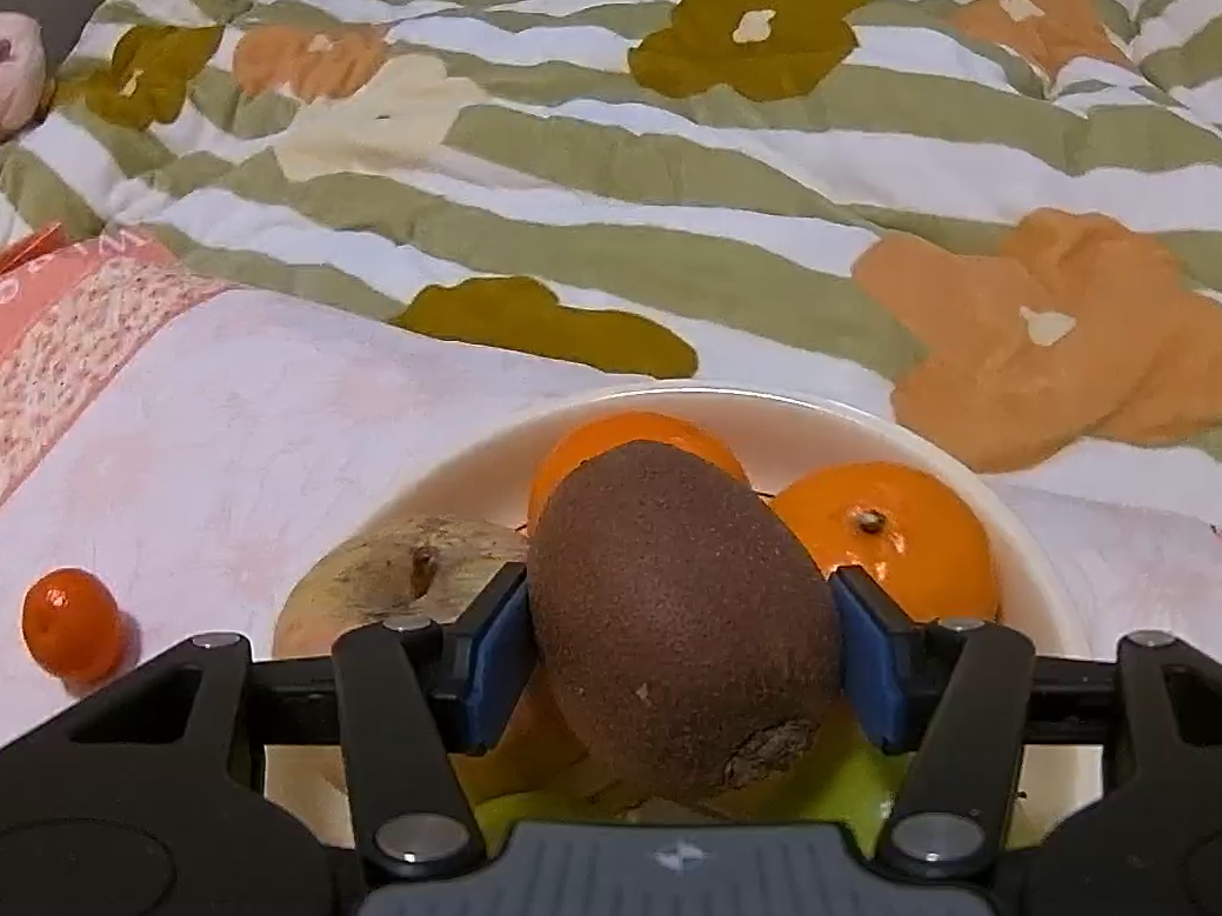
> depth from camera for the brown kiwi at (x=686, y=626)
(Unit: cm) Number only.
11.5
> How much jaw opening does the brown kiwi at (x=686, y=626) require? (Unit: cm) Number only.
4.3
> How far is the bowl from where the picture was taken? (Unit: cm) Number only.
23.8
